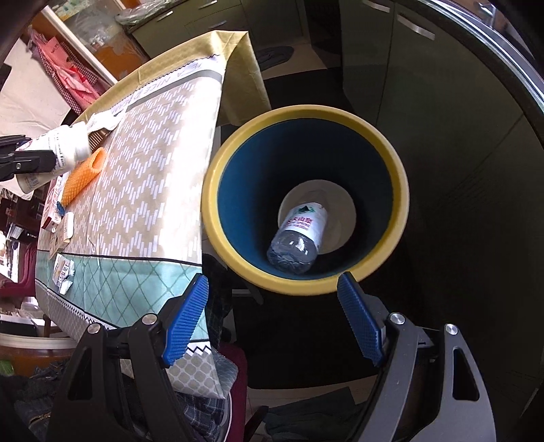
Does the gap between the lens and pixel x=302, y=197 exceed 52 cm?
No.

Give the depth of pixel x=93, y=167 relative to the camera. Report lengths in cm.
23.7 cm.

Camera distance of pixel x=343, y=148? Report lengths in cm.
26.4 cm.

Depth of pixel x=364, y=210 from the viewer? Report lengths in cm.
30.1 cm.

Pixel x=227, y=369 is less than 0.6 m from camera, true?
Yes.

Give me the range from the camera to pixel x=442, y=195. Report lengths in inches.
14.8 in.

